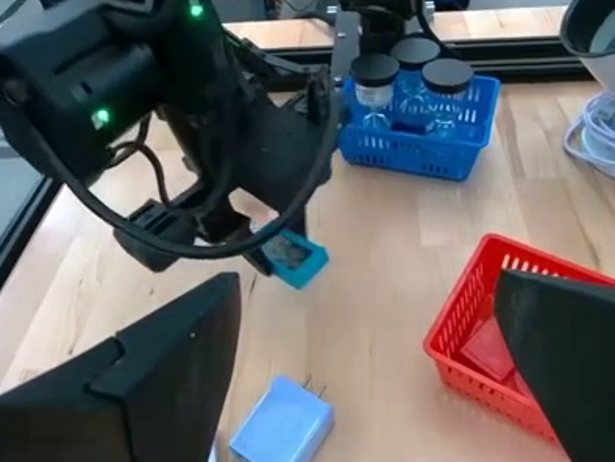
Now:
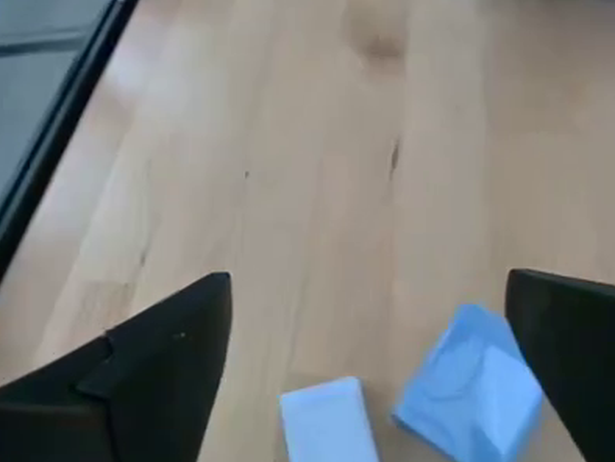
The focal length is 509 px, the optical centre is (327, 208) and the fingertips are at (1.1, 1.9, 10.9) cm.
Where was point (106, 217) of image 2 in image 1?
[43, 322]
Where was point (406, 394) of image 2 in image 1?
[236, 433]
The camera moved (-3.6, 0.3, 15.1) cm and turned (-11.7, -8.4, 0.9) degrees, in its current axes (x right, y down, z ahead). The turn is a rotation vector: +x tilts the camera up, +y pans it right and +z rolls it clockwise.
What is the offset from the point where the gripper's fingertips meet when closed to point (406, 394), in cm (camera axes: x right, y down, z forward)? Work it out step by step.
Same point in image 1: (236, 433)
Lens distortion: small
Without the rotation = (236, 433) rotated by (11.7, 8.4, -0.9) degrees = (318, 316)
Parallax in x = 318 − 406 = -88 px
Pixels from centre = 318 − 327 = -9 px
Depth = (focal length × move right − pixels from centre × move ahead) / parallax = (509 × (-3.6) − (-9) × 15.1) / (-88) = (-1832.4 − (-135.9)) / (-88) = -1696.5 / (-88) = 19.3 cm
Right of the camera = (x − centre x) × depth / focal length = (406 − 327) × 19.3 / 509 = 3.0 cm
Down from the camera = (y − centre y) × depth / focal length = (394 − 208) × 19.3 / 509 = 7.1 cm
Offset = (right, down, depth) − fingertips = (3.0, 7.1, 19.3) − (1.1, 1.9, 10.9) = (1.9, 5.2, 8.4) cm
If I closed now, would that point be between the fingertips? no
